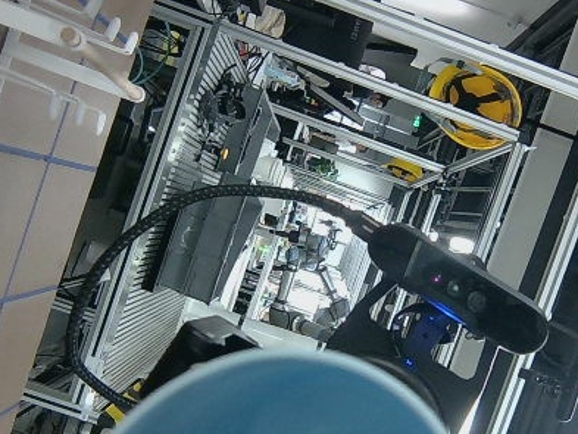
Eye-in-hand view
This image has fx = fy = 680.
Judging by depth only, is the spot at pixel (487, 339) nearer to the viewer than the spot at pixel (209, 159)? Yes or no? Yes
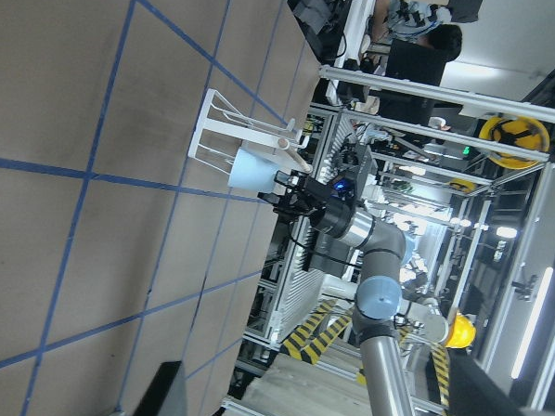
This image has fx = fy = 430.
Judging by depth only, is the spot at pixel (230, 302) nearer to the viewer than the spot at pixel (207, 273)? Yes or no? No
